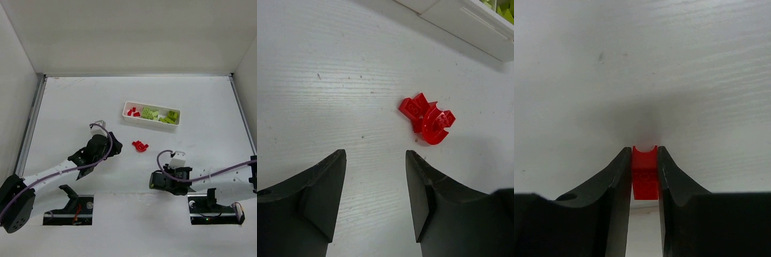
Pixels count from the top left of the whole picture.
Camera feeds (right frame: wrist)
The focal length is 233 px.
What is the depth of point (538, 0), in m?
0.141
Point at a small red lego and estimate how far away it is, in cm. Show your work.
Pixel: (645, 169)
Opposite edges: (644, 152), (645, 199)
Size in the image = sqrt((645 - 644)^2 + (199 - 152)^2) = 47 px
True size: about 2.8 cm
Distance from the camera = focal length * true size / size in the image = 233 * 2.8 / 47 = 13.9 cm
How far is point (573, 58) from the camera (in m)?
0.149
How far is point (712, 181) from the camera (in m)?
0.165
